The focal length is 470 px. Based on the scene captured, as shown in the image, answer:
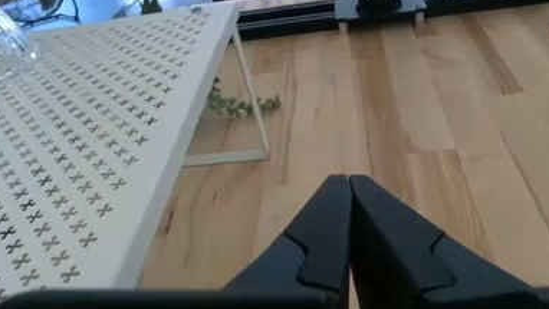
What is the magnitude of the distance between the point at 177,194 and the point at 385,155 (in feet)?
0.657

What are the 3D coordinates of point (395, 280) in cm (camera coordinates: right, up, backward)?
(1.8, -1.8, -6.9)

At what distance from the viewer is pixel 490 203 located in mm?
363

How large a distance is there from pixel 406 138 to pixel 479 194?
0.098 metres

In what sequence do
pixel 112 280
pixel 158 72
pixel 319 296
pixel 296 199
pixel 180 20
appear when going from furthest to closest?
pixel 296 199, pixel 180 20, pixel 158 72, pixel 112 280, pixel 319 296

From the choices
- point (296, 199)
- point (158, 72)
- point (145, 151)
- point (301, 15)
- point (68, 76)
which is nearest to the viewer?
point (145, 151)

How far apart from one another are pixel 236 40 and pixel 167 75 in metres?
0.114

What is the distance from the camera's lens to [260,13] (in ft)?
2.407

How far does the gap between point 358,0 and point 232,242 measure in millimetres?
426

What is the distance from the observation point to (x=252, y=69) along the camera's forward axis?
0.628 m

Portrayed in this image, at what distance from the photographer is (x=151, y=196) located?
20.6 cm

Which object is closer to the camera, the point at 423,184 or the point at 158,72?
the point at 158,72

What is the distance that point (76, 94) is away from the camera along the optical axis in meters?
0.306

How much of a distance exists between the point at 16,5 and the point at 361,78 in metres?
3.953

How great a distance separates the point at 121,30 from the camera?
0.382 m

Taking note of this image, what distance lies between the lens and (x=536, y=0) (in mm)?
613

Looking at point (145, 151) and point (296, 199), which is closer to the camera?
point (145, 151)

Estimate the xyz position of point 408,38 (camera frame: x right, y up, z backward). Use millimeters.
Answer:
(183, 158, -612)

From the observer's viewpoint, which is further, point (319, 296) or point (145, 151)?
point (145, 151)

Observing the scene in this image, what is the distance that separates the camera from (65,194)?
21.9 cm

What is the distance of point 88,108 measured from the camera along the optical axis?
287 millimetres

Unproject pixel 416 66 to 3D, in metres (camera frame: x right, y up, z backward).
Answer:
(0.172, 0.106, -0.547)

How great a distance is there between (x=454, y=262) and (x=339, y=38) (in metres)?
0.621
